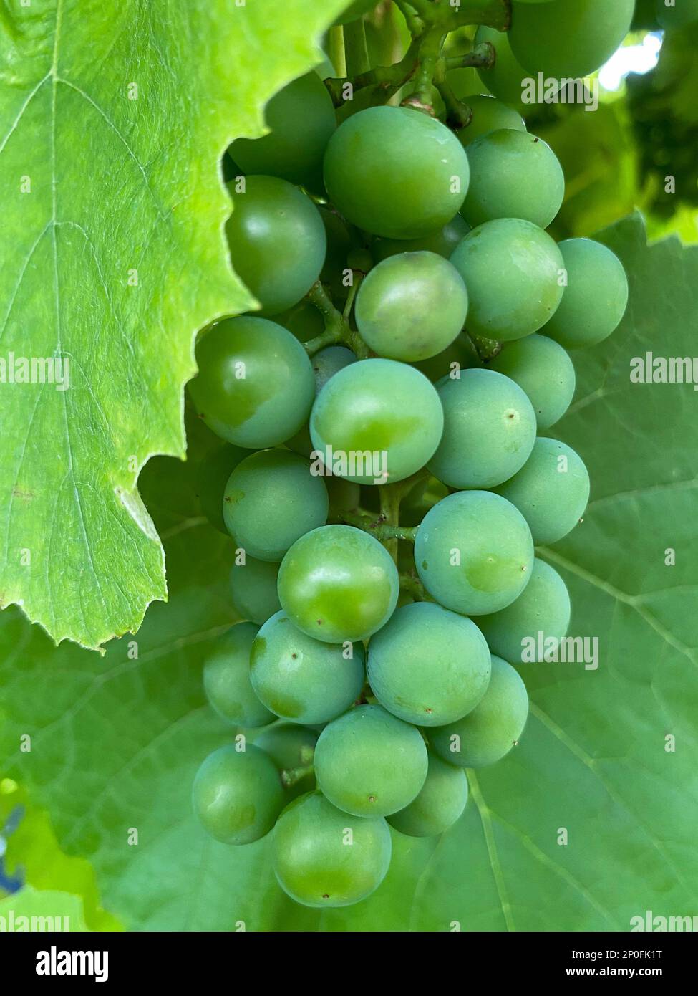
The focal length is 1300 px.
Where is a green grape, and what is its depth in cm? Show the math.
Location: (395, 173)
Edges: (326, 148), (464, 195)
Size in pixels = sqrt((464 - 326)^2 + (195 - 148)^2) = 146 px
Physical size: about 1.8 cm
Depth = focal length * physical size / size in pixels = 1300 * 1.8 / 146 = 16.0 cm
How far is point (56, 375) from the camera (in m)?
0.162
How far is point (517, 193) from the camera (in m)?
0.168
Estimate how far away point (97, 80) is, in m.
0.157
